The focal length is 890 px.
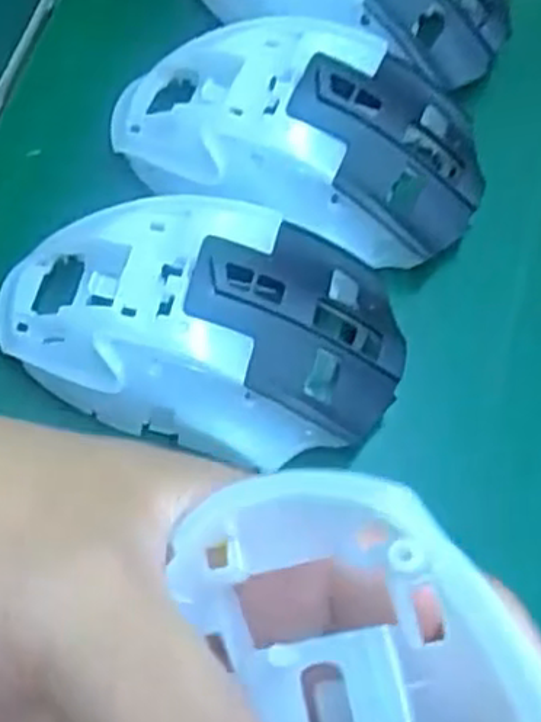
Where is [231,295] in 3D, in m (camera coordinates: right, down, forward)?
(-0.012, -0.016, 0.242)

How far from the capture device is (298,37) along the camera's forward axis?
11.47 inches

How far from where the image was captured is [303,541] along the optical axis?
0.445ft

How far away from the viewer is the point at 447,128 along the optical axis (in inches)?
11.75

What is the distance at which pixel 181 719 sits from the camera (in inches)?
4.18

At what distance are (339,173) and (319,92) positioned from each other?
2.5 cm

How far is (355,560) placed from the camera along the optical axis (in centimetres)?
13.5

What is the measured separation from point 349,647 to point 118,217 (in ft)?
0.523

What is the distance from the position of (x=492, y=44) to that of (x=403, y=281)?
0.090m

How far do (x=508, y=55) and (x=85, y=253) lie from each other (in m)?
0.162

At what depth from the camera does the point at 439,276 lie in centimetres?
29.9

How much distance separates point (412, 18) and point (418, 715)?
240 millimetres

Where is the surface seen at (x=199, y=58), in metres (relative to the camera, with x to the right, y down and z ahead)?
(-0.025, -0.095, 0.300)

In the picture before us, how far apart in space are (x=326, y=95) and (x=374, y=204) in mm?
34

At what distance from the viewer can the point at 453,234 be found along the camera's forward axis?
0.289 meters

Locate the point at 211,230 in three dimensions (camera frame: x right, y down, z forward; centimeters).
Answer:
(-1.8, -3.5, 25.3)

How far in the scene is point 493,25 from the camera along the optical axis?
32.5 centimetres

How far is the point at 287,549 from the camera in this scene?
0.136m
